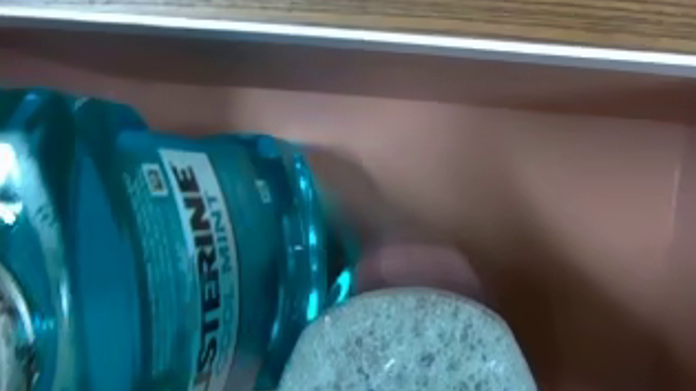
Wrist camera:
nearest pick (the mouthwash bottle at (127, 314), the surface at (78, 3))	the mouthwash bottle at (127, 314)
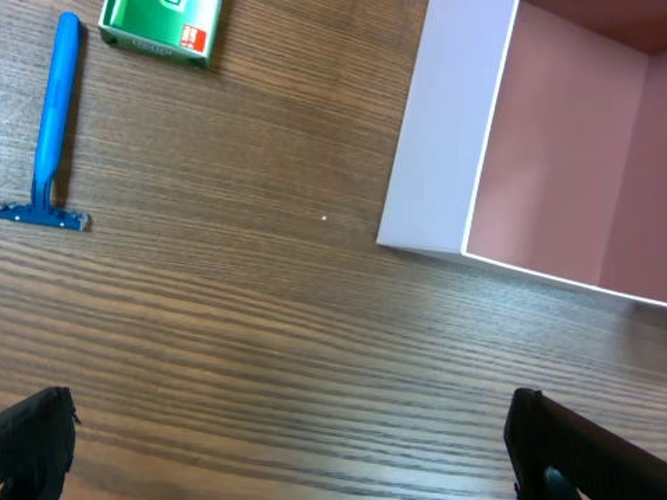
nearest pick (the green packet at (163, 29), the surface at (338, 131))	the green packet at (163, 29)
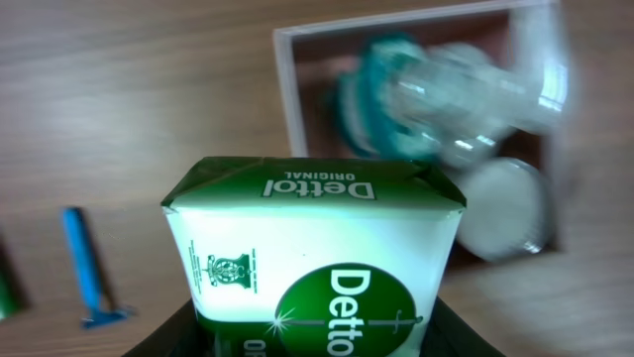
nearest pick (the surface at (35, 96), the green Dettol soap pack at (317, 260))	the green Dettol soap pack at (317, 260)
